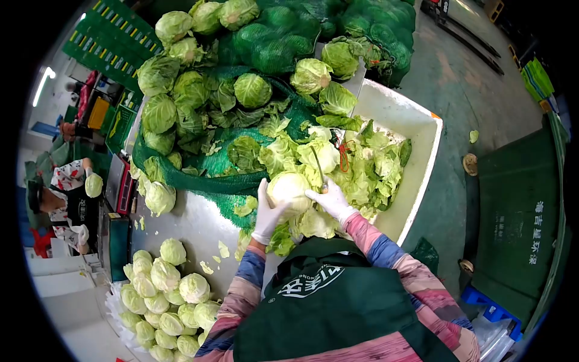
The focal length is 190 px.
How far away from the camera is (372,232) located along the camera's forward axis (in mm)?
386

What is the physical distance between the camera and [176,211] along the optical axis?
683mm

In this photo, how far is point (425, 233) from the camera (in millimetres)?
1193

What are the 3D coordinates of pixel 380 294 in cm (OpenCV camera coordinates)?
(11.5, 15.1, 20.2)

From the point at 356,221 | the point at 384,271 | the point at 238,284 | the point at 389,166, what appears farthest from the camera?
the point at 389,166

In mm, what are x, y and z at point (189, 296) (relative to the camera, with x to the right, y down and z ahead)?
(-391, 408, 493)

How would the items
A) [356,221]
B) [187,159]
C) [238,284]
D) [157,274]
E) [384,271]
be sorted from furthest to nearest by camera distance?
1. [187,159]
2. [157,274]
3. [356,221]
4. [238,284]
5. [384,271]

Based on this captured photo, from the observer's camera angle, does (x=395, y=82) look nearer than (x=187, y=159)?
No

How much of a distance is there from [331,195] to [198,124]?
486 millimetres

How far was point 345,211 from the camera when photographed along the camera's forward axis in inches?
17.34

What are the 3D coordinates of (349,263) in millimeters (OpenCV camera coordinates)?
(119, 181, 386)

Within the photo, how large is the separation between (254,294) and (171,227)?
582 millimetres

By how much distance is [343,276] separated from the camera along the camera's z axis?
0.787ft

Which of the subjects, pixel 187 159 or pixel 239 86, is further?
pixel 187 159

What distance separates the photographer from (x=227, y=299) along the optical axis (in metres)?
0.33

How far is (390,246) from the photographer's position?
34.7 cm

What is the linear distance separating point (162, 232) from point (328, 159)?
0.81 metres

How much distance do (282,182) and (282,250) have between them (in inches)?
9.51

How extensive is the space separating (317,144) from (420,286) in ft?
1.59

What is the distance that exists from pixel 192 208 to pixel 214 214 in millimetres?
119

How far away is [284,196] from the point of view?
0.47m

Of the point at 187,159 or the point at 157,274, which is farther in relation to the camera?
the point at 187,159

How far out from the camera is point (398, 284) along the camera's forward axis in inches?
8.76
